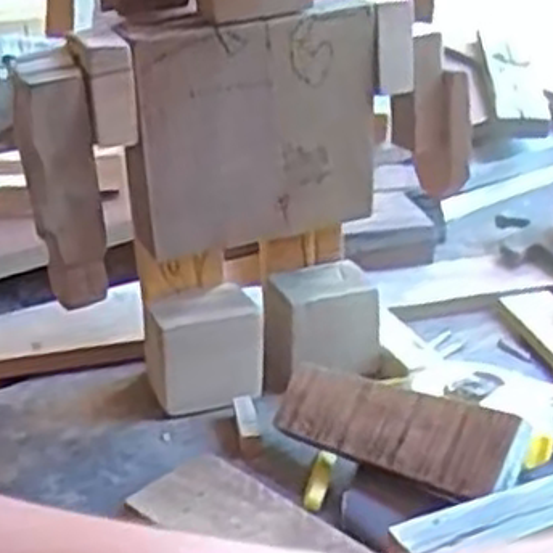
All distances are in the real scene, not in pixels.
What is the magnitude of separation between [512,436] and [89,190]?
0.21 meters

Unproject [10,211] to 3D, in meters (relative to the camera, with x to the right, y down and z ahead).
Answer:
(-0.160, -0.039, 0.627)

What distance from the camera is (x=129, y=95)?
1.378 feet

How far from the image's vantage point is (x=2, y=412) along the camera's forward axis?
1.613ft

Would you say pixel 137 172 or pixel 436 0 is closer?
pixel 137 172

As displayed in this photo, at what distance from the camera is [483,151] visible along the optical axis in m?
0.81

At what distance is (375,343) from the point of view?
1.676 ft

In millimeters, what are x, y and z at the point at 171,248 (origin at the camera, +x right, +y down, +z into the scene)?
(-47, -12, 464)

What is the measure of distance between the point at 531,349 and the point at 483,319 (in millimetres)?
37

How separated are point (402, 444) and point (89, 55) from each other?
201 millimetres

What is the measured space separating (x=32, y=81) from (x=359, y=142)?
0.15m

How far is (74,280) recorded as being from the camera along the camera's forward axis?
473 millimetres

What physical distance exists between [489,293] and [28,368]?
268 millimetres

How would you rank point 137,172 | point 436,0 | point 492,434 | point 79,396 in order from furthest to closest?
point 436,0
point 79,396
point 137,172
point 492,434

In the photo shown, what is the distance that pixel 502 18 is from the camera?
5.143ft

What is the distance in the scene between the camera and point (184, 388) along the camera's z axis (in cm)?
48.1

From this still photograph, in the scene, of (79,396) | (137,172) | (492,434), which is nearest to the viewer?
(492,434)

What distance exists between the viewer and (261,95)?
1.471 feet

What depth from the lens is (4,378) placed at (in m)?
0.52

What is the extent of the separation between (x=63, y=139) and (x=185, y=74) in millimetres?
57

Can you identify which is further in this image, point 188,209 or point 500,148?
point 500,148

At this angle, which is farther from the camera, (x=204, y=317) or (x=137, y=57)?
(x=204, y=317)

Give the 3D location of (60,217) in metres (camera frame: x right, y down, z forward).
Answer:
(-0.094, -0.025, 0.450)
